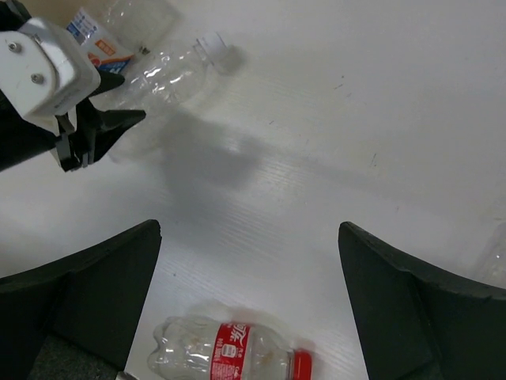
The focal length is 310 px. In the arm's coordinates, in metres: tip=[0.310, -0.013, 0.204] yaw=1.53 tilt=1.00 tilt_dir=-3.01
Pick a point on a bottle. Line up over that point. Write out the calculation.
Bottle: pixel (199, 347)
Where the gripper would land: (301, 223)
Error right in the picture ≈ -0.095 m
Error up in the picture ≈ -0.121 m
Picture right, in the arm's axes = (cos(yaw), sin(yaw)) = (cos(1.53), sin(1.53)) = (0.041, 0.999)
Picture up, in the arm's axes = (-sin(yaw), cos(yaw)) = (-0.999, 0.041)
Move = error right × picture right + error up × picture up = -0.095 × (0.041, 0.999) + (-0.121) × (-0.999, 0.041) = (0.117, -0.100) m
Target = tip + move = (0.310, -0.013) + (0.117, -0.100) = (0.427, -0.113) m
Length of the move = √(0.117² + (-0.100)²) = 0.154 m
Lined up before moving (within 0.02 m)? 0.154 ≥ 0.02, so no
